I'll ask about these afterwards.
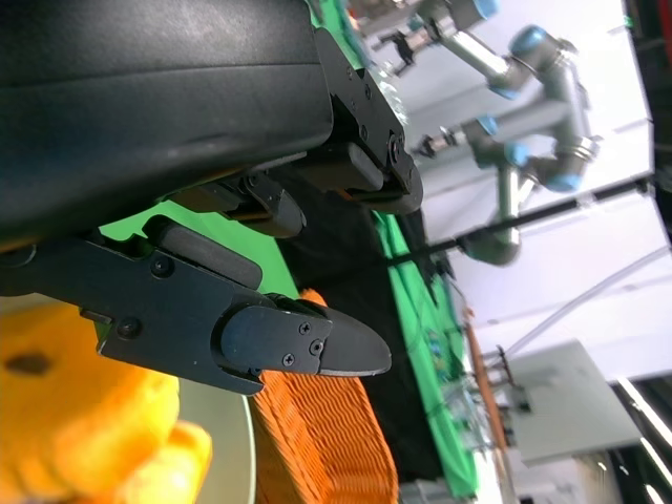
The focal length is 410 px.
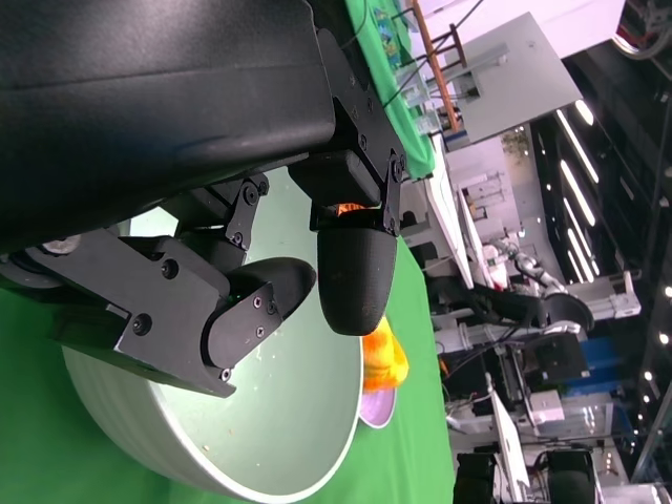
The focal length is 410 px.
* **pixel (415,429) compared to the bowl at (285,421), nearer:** The bowl at (285,421).
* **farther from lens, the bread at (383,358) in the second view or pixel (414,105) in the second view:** Pixel (414,105) in the second view.
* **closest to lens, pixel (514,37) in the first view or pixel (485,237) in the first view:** Pixel (485,237) in the first view.
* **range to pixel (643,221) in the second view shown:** 187.1 in.
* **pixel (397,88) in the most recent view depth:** 38.0 in.
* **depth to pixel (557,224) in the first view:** 76.2 in.
